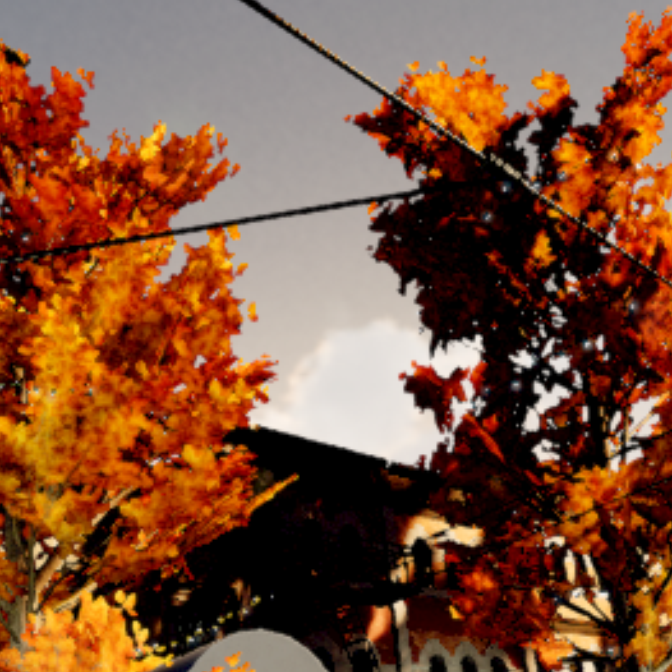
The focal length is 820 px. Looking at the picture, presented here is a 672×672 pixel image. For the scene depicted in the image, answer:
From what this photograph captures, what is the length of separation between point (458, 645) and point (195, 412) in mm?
11654

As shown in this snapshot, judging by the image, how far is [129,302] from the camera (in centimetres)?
739

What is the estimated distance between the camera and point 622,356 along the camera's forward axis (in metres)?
12.4

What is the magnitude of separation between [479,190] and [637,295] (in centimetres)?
408

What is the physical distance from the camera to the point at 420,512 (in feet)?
58.9

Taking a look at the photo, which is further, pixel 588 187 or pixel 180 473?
pixel 588 187

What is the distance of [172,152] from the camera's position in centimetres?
810

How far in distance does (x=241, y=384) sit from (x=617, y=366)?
6846mm

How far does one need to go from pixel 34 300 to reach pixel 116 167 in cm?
277

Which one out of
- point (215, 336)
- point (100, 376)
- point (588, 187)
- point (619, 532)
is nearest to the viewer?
point (100, 376)

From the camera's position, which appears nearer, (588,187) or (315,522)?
(588,187)

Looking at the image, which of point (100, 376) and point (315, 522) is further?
point (315, 522)

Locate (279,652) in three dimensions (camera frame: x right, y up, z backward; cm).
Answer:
(-54, -323, -812)

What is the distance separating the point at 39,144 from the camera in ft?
27.3

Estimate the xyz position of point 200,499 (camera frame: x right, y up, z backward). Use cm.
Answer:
(-115, -147, -724)

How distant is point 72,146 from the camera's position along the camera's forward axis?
9.41 m

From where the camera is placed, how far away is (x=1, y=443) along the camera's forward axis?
677 centimetres

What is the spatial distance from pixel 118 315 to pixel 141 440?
1135mm

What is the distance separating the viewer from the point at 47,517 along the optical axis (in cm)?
692

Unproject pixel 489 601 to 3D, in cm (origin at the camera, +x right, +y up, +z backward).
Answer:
(235, -405, -1185)

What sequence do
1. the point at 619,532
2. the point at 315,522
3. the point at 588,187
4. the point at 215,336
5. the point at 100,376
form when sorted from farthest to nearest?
1. the point at 315,522
2. the point at 588,187
3. the point at 619,532
4. the point at 215,336
5. the point at 100,376

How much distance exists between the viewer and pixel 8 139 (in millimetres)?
8264

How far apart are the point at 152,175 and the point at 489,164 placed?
4.68 meters
